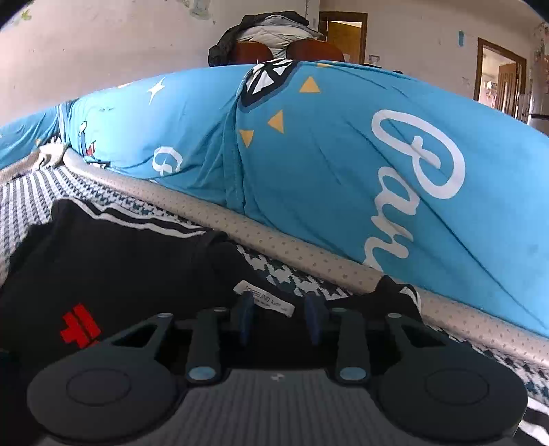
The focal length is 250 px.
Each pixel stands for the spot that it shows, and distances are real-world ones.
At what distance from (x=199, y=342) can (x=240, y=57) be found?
164.9 centimetres

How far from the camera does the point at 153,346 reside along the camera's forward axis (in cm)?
6.4

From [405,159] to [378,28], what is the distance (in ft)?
13.56

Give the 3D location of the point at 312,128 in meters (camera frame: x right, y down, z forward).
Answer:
(0.031, -0.095, 0.205)

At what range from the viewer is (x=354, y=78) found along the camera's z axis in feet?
0.61

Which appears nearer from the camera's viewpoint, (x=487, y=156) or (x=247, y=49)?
(x=487, y=156)

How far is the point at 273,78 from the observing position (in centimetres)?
21.8

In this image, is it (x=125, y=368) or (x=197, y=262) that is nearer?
(x=125, y=368)

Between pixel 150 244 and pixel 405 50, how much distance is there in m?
4.09

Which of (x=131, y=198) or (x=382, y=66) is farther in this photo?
(x=382, y=66)

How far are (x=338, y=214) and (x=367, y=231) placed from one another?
0.093 ft

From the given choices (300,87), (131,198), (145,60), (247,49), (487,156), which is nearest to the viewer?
(487,156)

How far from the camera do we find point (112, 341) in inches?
2.54

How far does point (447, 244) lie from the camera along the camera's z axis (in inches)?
6.62

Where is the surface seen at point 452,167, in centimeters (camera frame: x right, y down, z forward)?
(13.3, -5.4, 15.5)

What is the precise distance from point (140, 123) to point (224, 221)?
0.25 metres

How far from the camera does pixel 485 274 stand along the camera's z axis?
15.3 centimetres

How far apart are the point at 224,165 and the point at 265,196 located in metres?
0.06

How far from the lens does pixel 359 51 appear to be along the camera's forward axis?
2.98m

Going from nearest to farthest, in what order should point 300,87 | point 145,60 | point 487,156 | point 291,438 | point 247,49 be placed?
point 291,438
point 487,156
point 300,87
point 145,60
point 247,49

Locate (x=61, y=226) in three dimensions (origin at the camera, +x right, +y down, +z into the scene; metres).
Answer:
(-0.248, -0.013, 0.219)

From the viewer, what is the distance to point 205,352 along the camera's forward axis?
0.07 meters

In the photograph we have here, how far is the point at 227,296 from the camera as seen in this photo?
0.16 meters
